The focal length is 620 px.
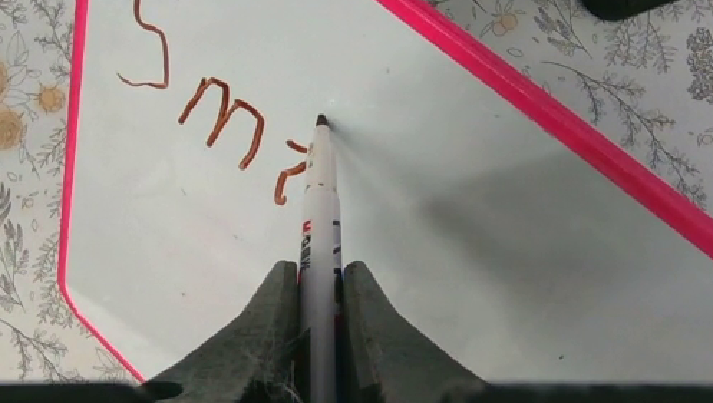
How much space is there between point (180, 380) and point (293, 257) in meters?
0.151

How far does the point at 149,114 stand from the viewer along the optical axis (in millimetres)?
232

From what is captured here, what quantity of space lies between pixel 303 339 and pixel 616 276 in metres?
0.082

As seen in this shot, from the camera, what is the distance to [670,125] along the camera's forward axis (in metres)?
0.387

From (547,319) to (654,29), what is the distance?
294 millimetres

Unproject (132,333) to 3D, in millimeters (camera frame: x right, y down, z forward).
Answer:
(-125, 74, 340)

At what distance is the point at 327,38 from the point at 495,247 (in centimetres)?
7.3

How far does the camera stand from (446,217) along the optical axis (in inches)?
6.93

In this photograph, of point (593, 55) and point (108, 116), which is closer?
point (108, 116)

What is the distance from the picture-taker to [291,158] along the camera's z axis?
7.90 inches

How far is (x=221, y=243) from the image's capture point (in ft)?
0.819

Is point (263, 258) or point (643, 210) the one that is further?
point (263, 258)

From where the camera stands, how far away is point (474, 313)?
0.620 feet

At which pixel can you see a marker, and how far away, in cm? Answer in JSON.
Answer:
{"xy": [323, 198], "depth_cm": 15.8}

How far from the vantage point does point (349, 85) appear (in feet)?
0.567

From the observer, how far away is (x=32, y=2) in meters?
0.434

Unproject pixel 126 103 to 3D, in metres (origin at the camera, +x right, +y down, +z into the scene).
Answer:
(-0.090, -0.038, 0.238)

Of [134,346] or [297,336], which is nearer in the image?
[297,336]
